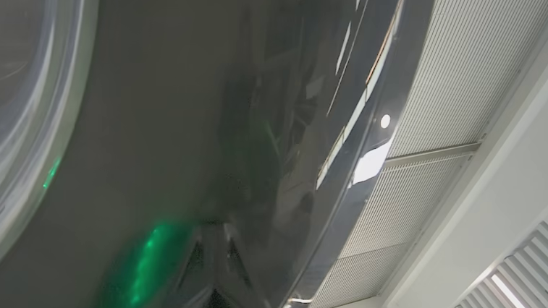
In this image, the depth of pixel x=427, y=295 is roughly 7.7 feet.
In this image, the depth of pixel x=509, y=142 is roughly 6.2 feet.
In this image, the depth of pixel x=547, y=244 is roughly 6.0 feet.
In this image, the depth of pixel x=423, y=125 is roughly 5.9 feet.
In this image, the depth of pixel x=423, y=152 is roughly 6.3 feet.
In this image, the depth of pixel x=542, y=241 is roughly 6.0 feet.
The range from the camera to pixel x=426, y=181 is 6.7 feet.
